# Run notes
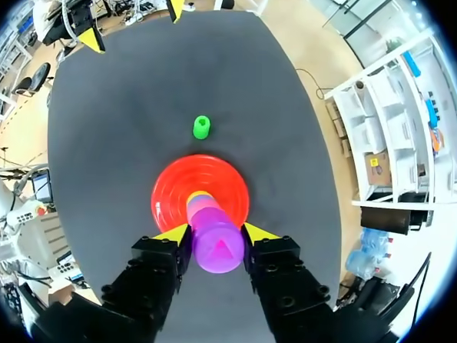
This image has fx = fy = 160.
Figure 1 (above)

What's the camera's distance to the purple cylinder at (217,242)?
Looking through the camera, the purple cylinder at (217,242) is about 8.0 centimetres away.
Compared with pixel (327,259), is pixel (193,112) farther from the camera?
No
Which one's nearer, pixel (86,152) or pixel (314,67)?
Measured from the camera, the closer of pixel (86,152) and pixel (314,67) is pixel (86,152).
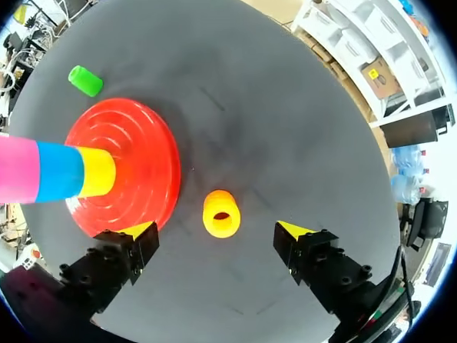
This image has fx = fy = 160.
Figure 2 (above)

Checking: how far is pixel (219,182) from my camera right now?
The z-distance from the camera to pixel (219,182) is 16.7 centimetres.
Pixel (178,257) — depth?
In camera coordinates, pixel (178,257) has a depth of 16.2 centimetres.
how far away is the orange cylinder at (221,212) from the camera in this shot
The camera is separated from the orange cylinder at (221,212) by 11.9 centimetres.
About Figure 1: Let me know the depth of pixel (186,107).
The depth of pixel (186,107) is 28.7 centimetres.
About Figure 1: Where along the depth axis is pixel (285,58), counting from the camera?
From the lens, pixel (285,58) is about 34.6 centimetres away.
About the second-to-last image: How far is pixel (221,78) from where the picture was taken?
Relative to the camera, pixel (221,78) sits at a depth of 30.5 centimetres.
